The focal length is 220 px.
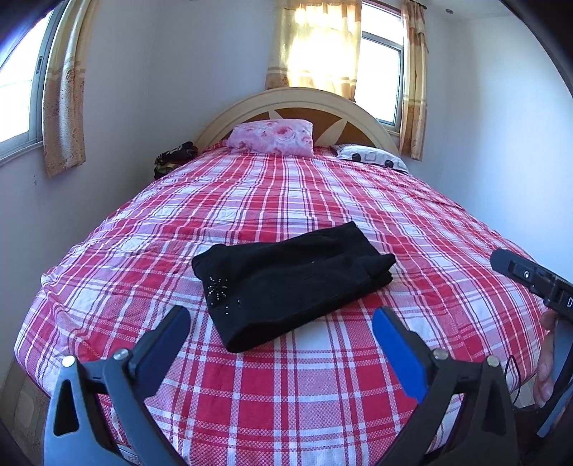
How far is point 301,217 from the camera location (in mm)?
521

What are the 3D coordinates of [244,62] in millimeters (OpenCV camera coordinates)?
(-303, -1538, 1358)

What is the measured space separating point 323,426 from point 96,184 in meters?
1.617

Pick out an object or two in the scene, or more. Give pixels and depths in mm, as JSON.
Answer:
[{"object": "white patterned pillow", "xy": [372, 157], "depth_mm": 1423}, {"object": "pink floral pillow", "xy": [271, 138], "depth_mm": 1240}, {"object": "curved headboard", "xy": [304, 104], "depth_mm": 1528}, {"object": "red plaid bedspread", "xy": [286, 200], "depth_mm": 595}]

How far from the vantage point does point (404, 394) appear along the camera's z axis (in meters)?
0.175

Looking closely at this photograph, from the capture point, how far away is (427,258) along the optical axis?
414mm

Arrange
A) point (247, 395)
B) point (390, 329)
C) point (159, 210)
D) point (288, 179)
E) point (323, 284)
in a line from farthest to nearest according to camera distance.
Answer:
point (288, 179)
point (159, 210)
point (323, 284)
point (247, 395)
point (390, 329)

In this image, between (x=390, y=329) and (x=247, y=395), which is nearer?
(x=390, y=329)

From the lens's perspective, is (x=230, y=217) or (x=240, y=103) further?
(x=240, y=103)

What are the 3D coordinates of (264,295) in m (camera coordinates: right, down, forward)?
(-0.020, 0.062, 0.266)

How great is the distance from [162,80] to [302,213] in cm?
196.6

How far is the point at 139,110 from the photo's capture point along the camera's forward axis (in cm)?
129.9

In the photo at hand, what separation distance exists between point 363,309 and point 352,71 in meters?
1.957

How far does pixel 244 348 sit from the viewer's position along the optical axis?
222 mm

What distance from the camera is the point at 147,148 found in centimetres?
157.0

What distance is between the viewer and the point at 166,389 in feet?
0.545

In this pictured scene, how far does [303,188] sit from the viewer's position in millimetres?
740

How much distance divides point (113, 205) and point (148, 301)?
58.05 inches
